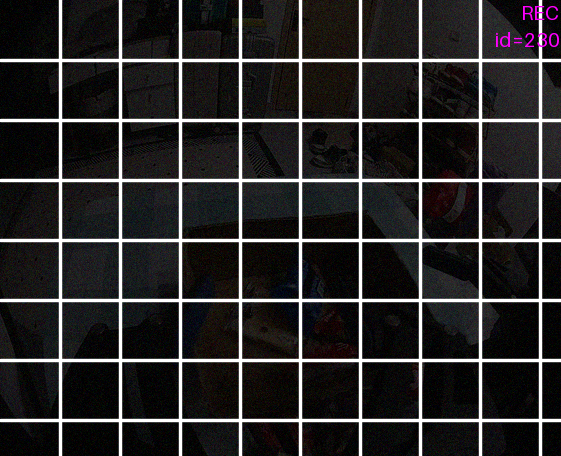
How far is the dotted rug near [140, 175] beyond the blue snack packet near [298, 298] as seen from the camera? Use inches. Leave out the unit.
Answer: 33
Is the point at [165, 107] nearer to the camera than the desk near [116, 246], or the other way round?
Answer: desk near [116, 246]
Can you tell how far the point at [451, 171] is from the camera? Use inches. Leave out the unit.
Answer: 30
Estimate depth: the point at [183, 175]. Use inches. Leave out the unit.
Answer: 44
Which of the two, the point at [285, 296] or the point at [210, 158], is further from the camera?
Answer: point at [210, 158]
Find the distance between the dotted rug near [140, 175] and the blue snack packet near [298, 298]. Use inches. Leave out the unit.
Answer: 48
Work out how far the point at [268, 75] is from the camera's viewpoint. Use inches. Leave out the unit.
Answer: 50
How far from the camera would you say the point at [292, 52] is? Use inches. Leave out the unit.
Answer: 61
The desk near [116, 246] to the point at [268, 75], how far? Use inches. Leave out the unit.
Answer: 58
